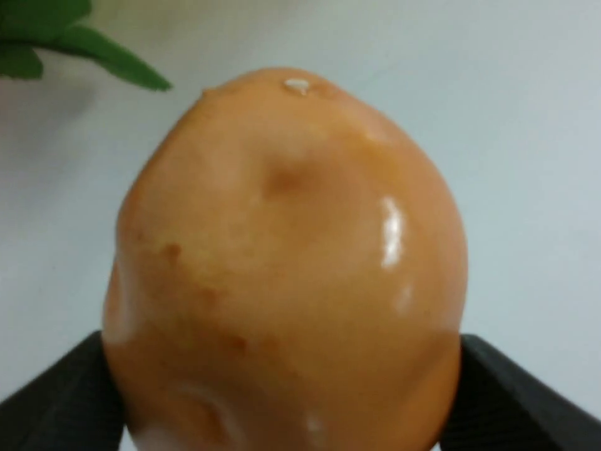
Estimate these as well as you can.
The distance from the camera to pixel column 181, row 299 comes out to eighty-four millimetres.
When pixel column 76, row 288 and the potato located at column 283, row 250 are compared by distance to the camera, the closer is the potato located at column 283, row 250.
The depth at pixel column 434, row 54 is one hundred sixty-six millimetres.
Along the camera's viewing axis, pixel column 317, row 164 is ninety-two millimetres out.
